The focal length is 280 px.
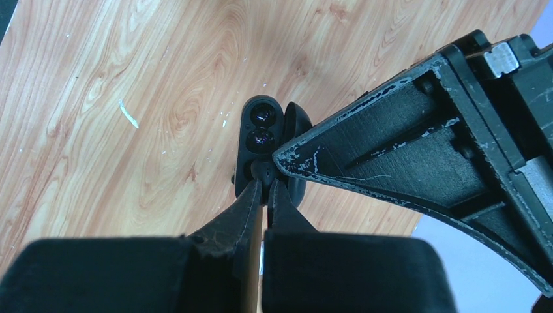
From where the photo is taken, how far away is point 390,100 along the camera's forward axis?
11.5 centimetres

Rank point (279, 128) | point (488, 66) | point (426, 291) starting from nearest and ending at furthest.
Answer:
point (426, 291) → point (488, 66) → point (279, 128)

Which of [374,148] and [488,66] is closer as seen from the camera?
[488,66]

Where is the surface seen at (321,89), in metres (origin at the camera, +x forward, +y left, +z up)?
(0.393, -0.068, 0.092)

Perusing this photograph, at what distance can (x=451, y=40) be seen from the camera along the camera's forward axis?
0.47 meters

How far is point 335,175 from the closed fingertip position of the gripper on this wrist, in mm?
40

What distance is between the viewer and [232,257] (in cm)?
5.1

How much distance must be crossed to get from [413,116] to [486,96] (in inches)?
0.99

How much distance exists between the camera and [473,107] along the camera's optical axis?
0.315ft

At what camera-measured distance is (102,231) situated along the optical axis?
32.4 cm

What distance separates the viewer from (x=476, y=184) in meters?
0.11

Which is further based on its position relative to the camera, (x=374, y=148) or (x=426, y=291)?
(x=374, y=148)

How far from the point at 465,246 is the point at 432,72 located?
0.57 meters

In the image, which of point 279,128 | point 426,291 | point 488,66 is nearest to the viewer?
point 426,291

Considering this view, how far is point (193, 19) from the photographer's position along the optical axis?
11.66 inches

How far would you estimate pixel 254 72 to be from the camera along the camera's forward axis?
0.34 metres

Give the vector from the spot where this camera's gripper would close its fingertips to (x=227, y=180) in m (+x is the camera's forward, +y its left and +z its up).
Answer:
(0.224, 0.056, -0.017)

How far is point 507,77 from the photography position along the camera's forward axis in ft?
0.29

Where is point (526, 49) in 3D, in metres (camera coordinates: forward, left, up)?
(0.085, -0.077, 0.032)

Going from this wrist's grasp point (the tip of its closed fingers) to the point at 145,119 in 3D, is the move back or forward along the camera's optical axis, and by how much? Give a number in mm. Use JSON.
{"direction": "forward", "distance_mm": 157}

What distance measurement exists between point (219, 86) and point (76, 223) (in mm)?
223

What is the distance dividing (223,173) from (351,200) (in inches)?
9.55

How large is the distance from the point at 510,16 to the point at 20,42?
741 millimetres

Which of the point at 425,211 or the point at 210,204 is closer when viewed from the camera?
the point at 425,211

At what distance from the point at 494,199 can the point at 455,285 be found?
53.4 cm

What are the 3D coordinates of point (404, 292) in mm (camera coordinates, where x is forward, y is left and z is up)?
(30, -14, -15)

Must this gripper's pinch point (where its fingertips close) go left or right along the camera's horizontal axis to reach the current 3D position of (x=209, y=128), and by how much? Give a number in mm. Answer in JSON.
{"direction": "left", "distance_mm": 73}
